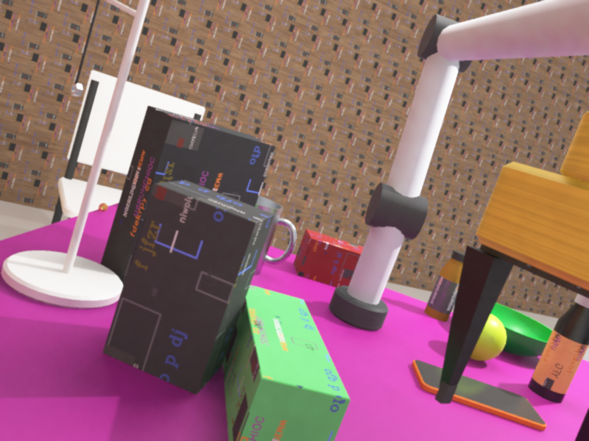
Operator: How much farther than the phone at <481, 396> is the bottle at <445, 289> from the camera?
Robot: 0.295 meters
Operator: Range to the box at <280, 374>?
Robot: 0.417 meters
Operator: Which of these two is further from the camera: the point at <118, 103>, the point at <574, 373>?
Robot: The point at <574, 373>
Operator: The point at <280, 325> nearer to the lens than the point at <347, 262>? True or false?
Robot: True
